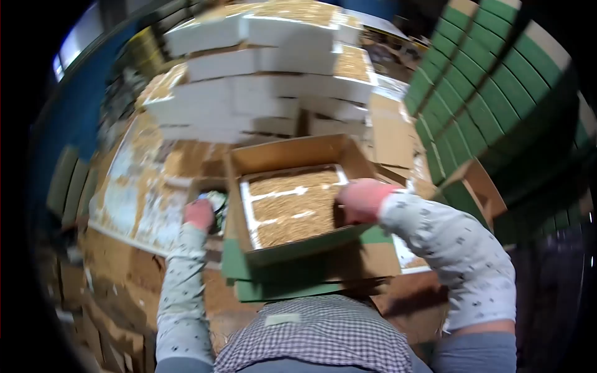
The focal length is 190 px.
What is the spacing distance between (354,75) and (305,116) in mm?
211

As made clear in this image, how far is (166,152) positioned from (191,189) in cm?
30.8

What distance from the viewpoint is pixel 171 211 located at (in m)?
0.553

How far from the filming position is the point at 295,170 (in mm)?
438

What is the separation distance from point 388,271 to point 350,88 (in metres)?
0.491

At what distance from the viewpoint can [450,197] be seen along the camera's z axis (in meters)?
0.537

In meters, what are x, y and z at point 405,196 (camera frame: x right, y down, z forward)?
(0.114, 0.007, 0.231)

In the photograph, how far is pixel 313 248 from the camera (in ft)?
1.289

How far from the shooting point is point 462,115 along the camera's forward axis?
1.861 ft

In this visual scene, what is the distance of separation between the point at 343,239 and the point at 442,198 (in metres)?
0.403

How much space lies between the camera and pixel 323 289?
1.371ft

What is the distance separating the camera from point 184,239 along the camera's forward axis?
1.060 feet

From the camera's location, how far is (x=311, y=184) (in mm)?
432

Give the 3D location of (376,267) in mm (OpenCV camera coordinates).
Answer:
(153, 199, 456)

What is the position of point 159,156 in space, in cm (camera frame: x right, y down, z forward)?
(-69.4, -15.1, 61.4)

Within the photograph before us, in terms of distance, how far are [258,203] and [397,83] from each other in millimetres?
1336

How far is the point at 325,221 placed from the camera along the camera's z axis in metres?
0.383

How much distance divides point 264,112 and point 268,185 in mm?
245
